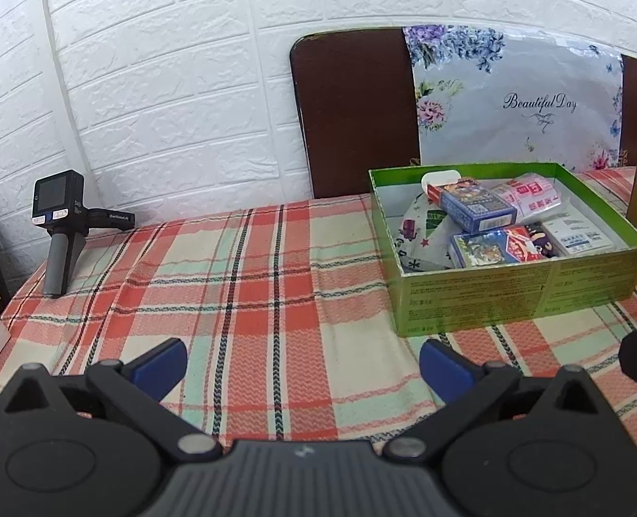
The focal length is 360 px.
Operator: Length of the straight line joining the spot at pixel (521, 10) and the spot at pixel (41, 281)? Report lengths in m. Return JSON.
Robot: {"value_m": 0.906}
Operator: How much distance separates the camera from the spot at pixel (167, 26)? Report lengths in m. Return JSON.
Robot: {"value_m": 0.414}
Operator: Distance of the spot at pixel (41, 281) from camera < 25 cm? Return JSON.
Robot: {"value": false}
